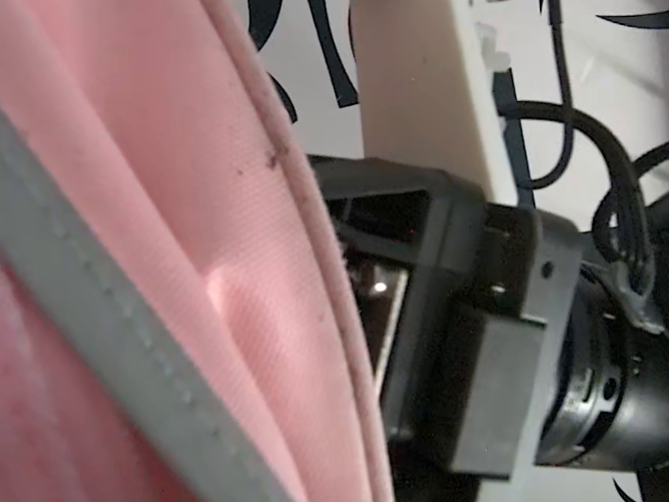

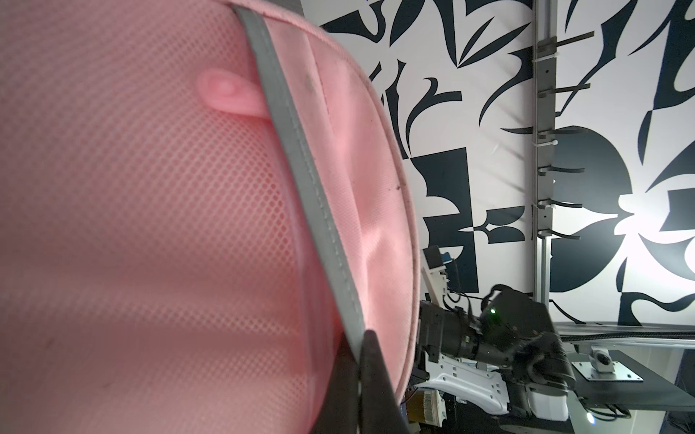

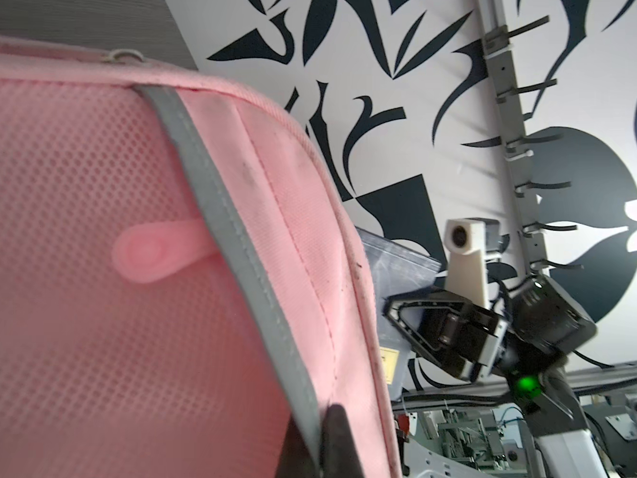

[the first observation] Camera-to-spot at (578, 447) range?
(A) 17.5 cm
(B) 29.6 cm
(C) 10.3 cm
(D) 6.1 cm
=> (A)
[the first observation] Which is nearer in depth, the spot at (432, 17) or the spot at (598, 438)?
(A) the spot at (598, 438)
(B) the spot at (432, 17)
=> (B)
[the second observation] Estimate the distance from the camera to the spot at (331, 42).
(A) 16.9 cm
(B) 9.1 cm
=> (B)
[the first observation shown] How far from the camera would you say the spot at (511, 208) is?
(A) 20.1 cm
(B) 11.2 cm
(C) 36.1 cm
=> (B)
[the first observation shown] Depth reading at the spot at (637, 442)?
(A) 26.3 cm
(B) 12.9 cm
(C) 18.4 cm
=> (C)
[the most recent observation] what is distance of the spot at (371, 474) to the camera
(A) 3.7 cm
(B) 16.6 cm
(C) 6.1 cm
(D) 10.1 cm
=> (D)
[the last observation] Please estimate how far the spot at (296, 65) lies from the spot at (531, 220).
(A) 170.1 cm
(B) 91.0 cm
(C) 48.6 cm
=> (C)
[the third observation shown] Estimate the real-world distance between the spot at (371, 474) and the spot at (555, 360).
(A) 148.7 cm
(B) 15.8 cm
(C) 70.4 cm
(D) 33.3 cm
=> (D)
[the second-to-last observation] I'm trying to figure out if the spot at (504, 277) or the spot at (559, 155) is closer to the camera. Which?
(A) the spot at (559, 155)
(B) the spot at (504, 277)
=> (A)
